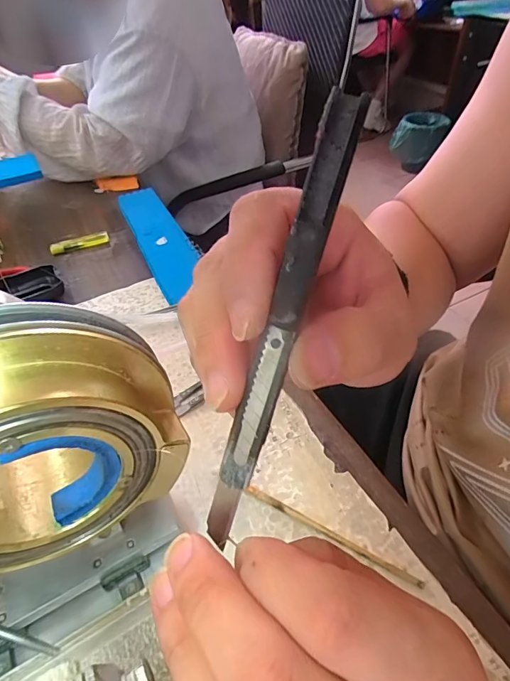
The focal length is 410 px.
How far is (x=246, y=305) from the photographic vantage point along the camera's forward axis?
12.5cm

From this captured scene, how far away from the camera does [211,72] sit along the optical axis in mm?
743

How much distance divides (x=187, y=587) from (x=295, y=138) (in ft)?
3.447

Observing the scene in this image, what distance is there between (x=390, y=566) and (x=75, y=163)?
27.33 inches

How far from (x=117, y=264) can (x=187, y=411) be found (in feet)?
0.862

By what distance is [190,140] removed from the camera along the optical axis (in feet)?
2.496

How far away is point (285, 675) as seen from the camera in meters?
0.096

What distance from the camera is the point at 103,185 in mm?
690

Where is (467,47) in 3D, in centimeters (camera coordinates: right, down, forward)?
(94.0, -129.5, 182.5)

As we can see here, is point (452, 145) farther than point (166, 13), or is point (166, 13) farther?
point (166, 13)

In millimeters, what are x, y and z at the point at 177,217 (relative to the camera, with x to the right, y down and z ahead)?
(-165, -261, 873)

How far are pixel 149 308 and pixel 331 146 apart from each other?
0.377 metres

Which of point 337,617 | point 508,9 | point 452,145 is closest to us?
point 337,617

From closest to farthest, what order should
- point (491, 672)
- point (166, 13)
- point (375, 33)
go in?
point (491, 672) → point (166, 13) → point (375, 33)

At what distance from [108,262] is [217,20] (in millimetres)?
494

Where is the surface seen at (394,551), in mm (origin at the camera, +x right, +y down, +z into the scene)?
(92, 139, 272)

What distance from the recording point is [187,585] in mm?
118

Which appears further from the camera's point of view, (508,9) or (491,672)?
(508,9)

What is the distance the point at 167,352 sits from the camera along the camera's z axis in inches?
16.48

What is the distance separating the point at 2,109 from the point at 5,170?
135 millimetres

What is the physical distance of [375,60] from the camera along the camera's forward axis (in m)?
2.225

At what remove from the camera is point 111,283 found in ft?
1.649

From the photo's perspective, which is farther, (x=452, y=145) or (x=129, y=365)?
(x=452, y=145)
